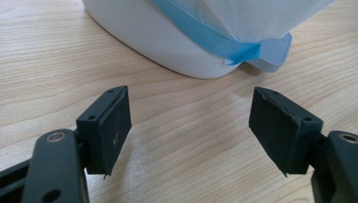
How much more depth does the spot at pixel (280, 84) have than the grey foot pedal at pixel (273, 52)? (in centimetres) 3 centimeters
How much more depth does the spot at pixel (310, 25) have than the liner at pixel (211, 39)? (in centimetres) 17 centimeters
How much more depth does the spot at pixel (194, 66) have than the spot at pixel (117, 179)? (in centimetres) 4 centimeters
the camera and the spot at pixel (105, 10) less than 21 centimeters apart? Yes
What's the distance between the spot at pixel (217, 94) and the liner at pixel (211, 39)? (in centimetres) 6 centimeters
What distance is the spot at pixel (217, 94) from the camera at? (in centimetres) 16 centimeters
